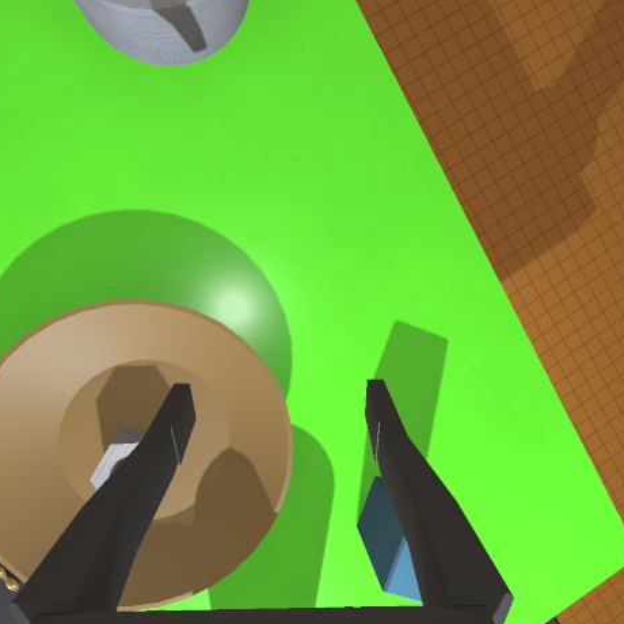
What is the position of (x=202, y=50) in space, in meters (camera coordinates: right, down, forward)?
(-0.064, -0.153, 0.207)

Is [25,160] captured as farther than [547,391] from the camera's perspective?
No

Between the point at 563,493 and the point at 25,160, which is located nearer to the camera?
the point at 25,160

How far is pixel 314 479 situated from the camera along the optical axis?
0.25 metres

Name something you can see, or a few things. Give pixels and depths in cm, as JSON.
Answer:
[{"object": "plate", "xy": [111, 391], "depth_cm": 22.3}, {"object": "block", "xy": [387, 544], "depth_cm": 21.7}]

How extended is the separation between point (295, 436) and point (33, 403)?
0.508 feet

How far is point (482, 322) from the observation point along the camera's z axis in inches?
10.21

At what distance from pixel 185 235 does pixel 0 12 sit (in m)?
0.16

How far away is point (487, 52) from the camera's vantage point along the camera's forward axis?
1007mm

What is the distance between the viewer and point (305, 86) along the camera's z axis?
22.5 cm

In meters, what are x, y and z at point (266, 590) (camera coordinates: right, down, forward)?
(-0.031, 0.183, 0.255)

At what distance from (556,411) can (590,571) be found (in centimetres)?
12.6

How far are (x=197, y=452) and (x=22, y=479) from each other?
3.80 inches

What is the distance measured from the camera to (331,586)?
0.26 m

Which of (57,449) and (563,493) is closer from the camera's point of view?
(57,449)

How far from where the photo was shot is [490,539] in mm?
276

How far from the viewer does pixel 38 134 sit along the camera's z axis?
205 millimetres

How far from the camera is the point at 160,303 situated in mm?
202
